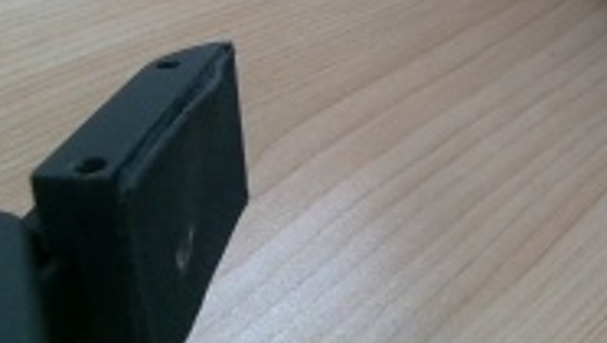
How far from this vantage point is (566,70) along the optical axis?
23.8 cm

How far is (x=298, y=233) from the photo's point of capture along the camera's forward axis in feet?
0.65

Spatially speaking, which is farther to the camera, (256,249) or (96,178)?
(256,249)

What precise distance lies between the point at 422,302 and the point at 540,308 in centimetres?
3.3

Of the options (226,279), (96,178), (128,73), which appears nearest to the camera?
(96,178)

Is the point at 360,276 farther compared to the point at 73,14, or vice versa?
the point at 73,14

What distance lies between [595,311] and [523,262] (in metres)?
0.02

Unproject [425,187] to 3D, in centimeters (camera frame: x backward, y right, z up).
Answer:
(-20.8, 3.6, -0.5)

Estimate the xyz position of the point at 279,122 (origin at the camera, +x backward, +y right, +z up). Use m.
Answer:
(-0.216, -0.007, 0.015)

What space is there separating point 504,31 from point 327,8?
6.4 cm

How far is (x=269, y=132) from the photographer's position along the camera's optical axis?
0.701ft

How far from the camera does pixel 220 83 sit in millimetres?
103

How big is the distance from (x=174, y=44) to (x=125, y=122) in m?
0.15

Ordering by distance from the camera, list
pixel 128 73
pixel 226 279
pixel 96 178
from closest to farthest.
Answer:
pixel 96 178 < pixel 226 279 < pixel 128 73

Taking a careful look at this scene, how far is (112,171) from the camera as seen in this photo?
7.6 centimetres

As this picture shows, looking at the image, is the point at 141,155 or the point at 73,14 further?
the point at 73,14

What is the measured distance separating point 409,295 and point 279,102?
7.1 centimetres

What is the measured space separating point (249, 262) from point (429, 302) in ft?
0.16

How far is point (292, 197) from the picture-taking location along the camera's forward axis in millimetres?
203

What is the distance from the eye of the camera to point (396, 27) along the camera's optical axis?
241mm

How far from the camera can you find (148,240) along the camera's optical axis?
0.08 m

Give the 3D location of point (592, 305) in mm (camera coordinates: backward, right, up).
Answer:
(-191, 80, -38)

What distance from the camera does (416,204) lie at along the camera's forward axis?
0.20m
